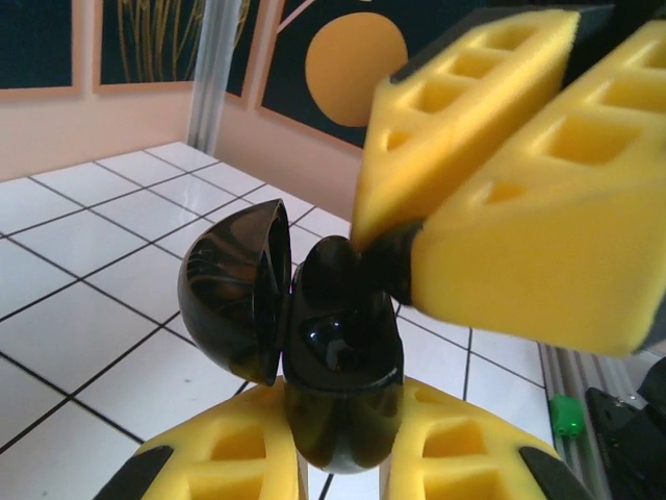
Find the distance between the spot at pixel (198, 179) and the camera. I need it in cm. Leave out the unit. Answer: 67.2
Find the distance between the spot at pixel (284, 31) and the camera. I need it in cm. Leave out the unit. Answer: 70.3
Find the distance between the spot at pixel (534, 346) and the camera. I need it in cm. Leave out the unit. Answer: 57.1
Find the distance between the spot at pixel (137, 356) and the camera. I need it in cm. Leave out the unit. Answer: 35.6
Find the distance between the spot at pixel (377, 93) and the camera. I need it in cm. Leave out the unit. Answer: 8.5
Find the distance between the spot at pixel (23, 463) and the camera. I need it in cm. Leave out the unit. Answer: 26.2
